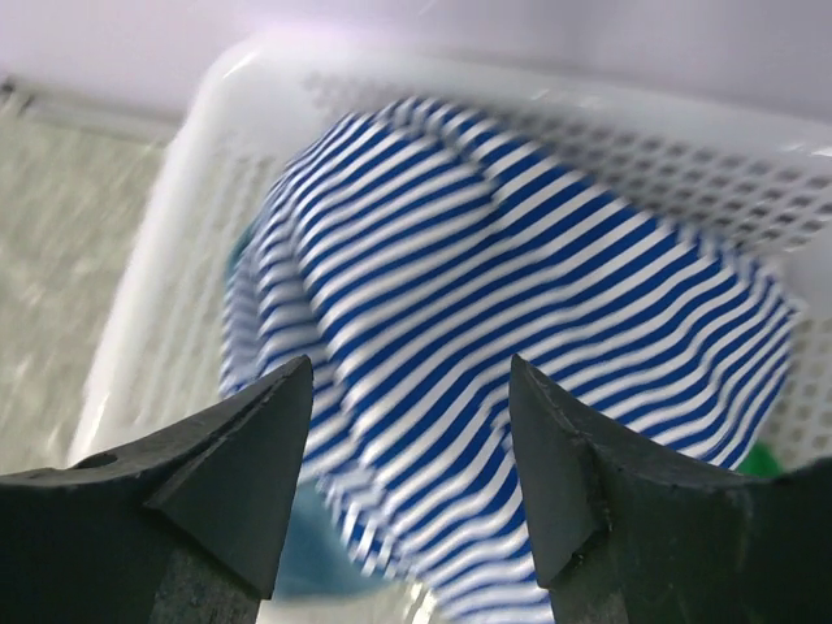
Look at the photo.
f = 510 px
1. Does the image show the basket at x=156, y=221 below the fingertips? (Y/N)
N
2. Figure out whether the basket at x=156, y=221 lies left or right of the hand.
left
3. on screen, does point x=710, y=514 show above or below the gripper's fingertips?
below
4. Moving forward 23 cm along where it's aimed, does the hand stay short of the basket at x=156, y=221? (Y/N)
N
